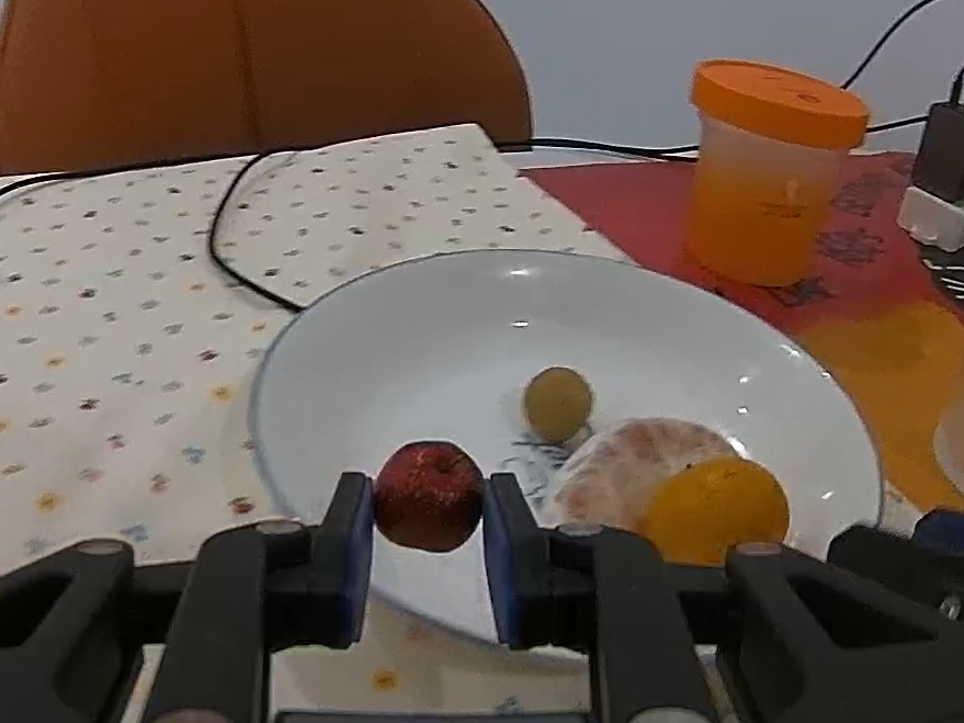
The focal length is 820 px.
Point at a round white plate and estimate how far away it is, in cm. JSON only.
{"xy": [396, 323], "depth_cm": 30.9}
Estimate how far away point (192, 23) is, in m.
0.597
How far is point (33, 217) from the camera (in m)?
0.416
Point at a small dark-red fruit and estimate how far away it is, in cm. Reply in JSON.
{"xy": [429, 495], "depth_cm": 14.0}
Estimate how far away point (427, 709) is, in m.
0.197
